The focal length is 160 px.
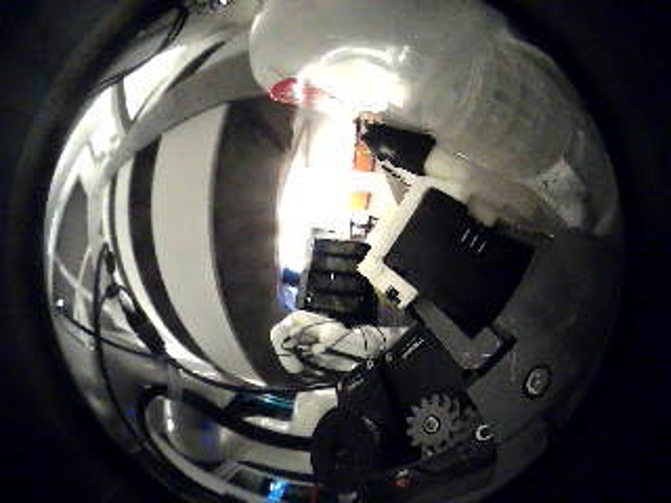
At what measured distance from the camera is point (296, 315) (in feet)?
2.028
